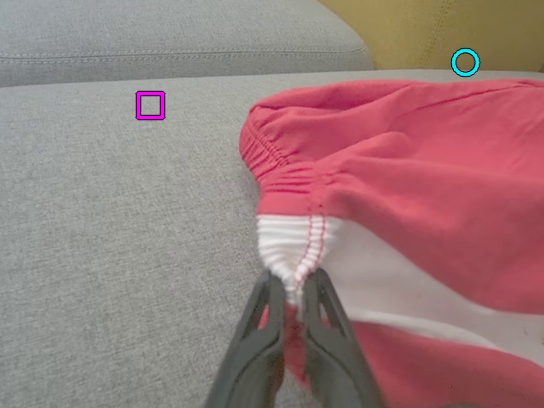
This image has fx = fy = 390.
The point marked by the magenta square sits 278 mm from the camera.
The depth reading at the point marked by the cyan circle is 594 mm.
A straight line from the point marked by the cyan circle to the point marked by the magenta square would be 517 mm long.
